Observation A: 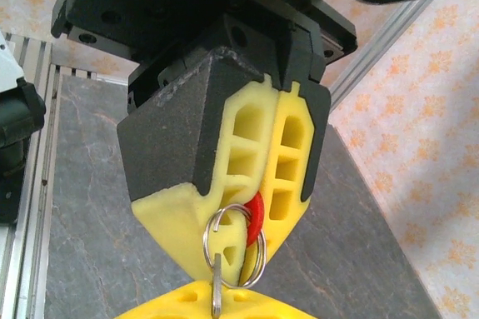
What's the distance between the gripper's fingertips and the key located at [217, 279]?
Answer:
0.5 inches
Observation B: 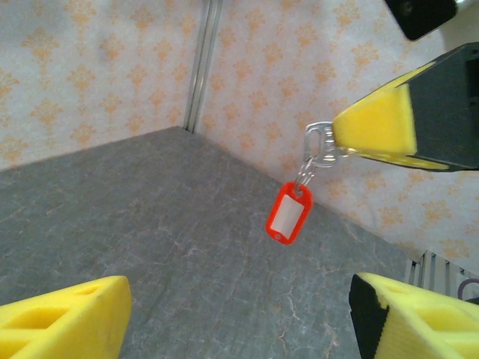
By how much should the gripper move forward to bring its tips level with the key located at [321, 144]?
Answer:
3.4 inches
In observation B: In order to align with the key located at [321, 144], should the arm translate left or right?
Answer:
Right
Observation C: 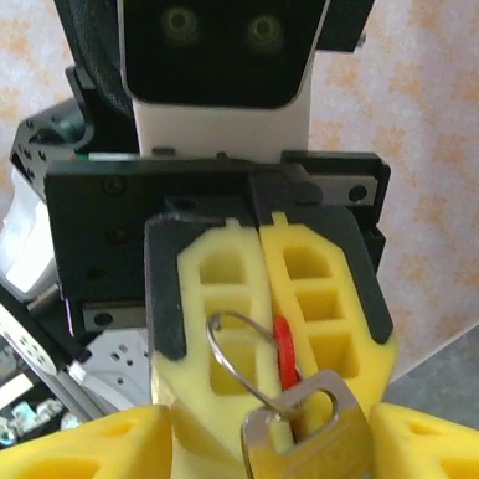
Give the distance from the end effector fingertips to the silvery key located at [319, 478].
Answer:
0.6 inches
